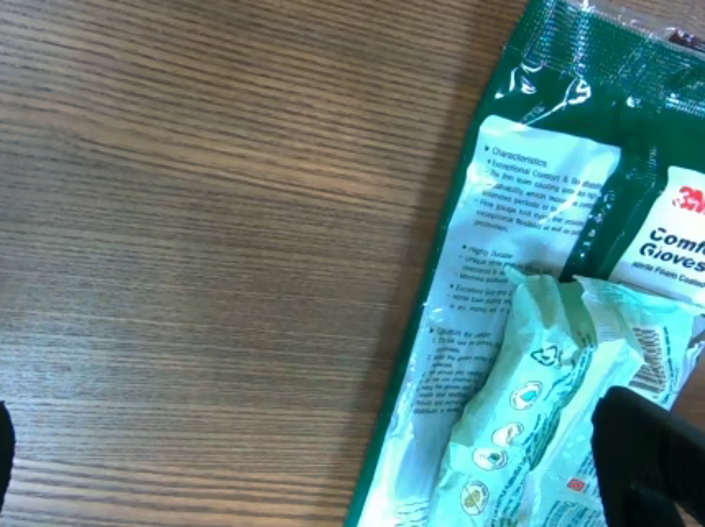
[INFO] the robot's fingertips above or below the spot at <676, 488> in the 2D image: above
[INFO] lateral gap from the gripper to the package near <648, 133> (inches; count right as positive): +4.6
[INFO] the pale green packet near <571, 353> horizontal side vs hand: right
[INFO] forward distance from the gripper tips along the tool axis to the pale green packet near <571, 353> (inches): 2.7
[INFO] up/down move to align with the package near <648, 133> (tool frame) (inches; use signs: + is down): -0.9
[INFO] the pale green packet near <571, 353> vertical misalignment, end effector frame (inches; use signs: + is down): +1.6
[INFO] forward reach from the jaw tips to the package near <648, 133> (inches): 4.3
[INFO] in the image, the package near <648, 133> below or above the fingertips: above
